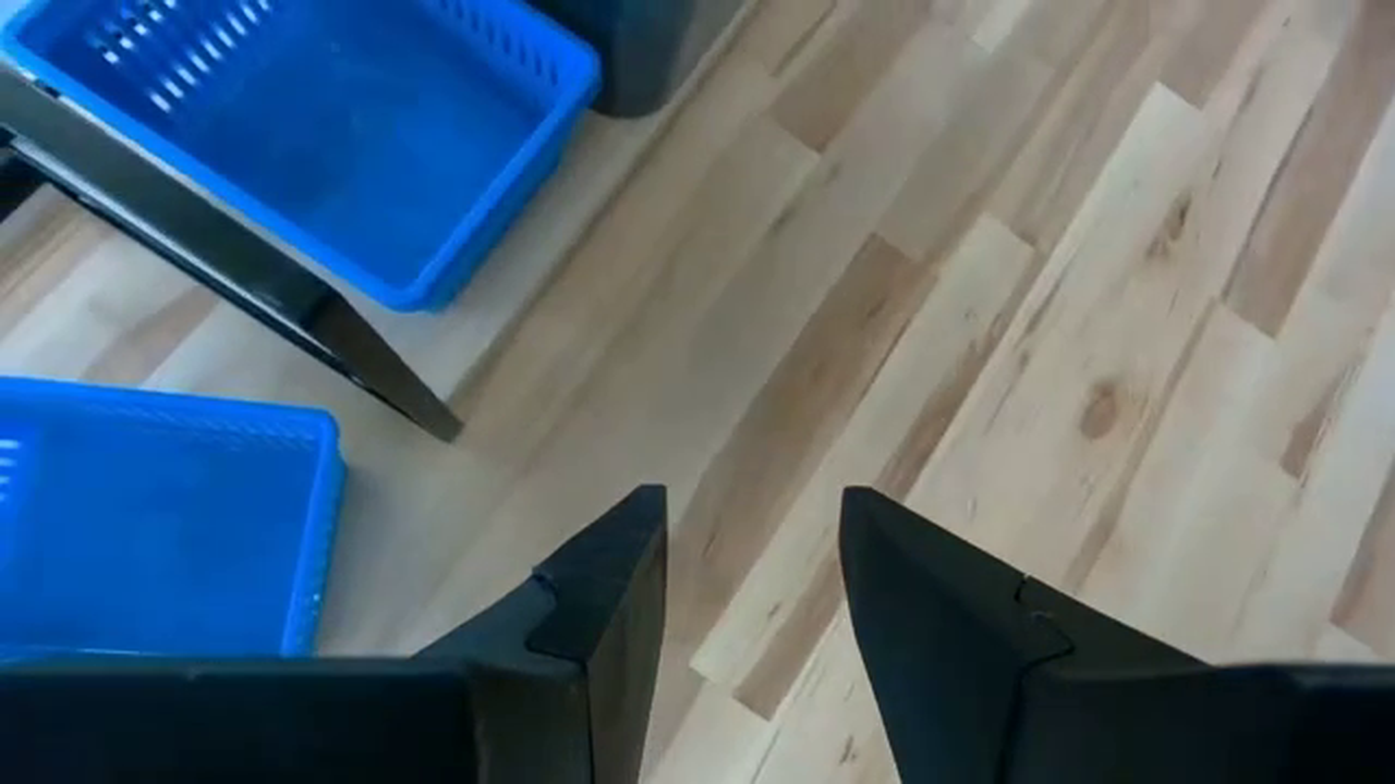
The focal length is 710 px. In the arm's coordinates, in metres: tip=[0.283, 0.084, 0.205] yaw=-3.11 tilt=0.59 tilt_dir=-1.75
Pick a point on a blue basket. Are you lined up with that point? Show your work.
Blue basket: pixel (371, 118)
Going straight down, the gripper lands at: (661, 550)
Offset right in the picture ~ -0.130 m
Offset up in the picture ~ 0.181 m
Picture right, in the arm's axes = (cos(yaw), sin(yaw)) = (cos(-3.11), sin(-3.11)) = (-1.000, -0.032)
Picture up, in the arm's axes = (-sin(yaw), cos(yaw)) = (0.032, -1.000)
Move = offset right * picture right + offset up * picture up = -0.130 * (-1.000, -0.032) + 0.181 * (0.032, -1.000) = (0.136, -0.177) m
Goal = tip + move = (0.283, 0.084) + (0.136, -0.177) = (0.419, -0.093) m
Length of the move = sqrt(0.136**2 + (-0.177)**2) = 0.223 m
Lined up (within 0.02 m)? 0.223 >= 0.02, so no
